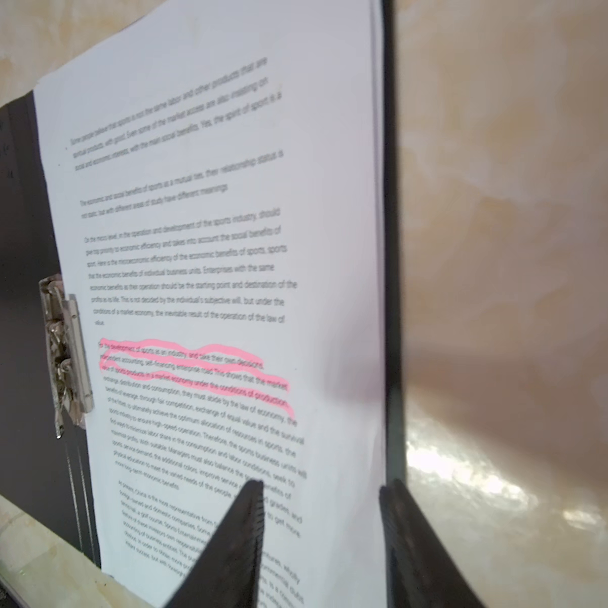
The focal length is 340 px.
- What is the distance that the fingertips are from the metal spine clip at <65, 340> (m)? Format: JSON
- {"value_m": 0.214}
